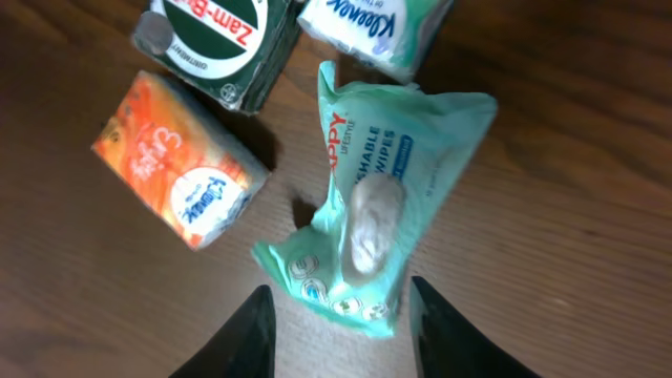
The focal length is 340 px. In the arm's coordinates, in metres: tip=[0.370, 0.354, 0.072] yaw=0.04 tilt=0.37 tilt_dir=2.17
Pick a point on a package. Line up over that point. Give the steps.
Package: pixel (185, 164)
Where the gripper would land: (353, 266)
Offset right in the image ≈ -0.078 m
Offset up in the image ≈ 0.037 m
Image right, in the arm's axes = (cos(yaw), sin(yaw)) = (cos(0.04), sin(0.04)) = (0.999, 0.040)
Image up, in the arm's axes = (-sin(yaw), cos(yaw)) = (-0.040, 0.999)
Move = offset right * image right + offset up * image up = -0.078 * (0.999, 0.040) + 0.037 * (-0.040, 0.999) = (-0.079, 0.034) m
New position = tip + move = (0.370, 0.354) + (-0.079, 0.034) = (0.291, 0.388) m
Length of the move = sqrt((-0.079)^2 + 0.034^2) = 0.086 m
Already lined up (within 0.02 m)? 0.086 >= 0.02, so no
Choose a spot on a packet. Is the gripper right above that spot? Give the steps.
Packet: pixel (404, 134)
Where the gripper would land: (353, 266)
Offset right in the image ≈ 0.017 m
Offset up in the image ≈ 0.050 m
Image right, in the arm's axes = (cos(yaw), sin(yaw)) = (cos(0.04), sin(0.04)) = (0.999, 0.040)
Image up, in the arm's axes = (-sin(yaw), cos(yaw)) = (-0.040, 0.999)
Move = offset right * image right + offset up * image up = 0.017 * (0.999, 0.040) + 0.050 * (-0.040, 0.999) = (0.015, 0.051) m
New position = tip + move = (0.370, 0.354) + (0.015, 0.051) = (0.385, 0.405) m
Length of the move = sqrt(0.015^2 + 0.051^2) = 0.053 m
Lined up (within 0.02 m)? 0.053 >= 0.02, so no
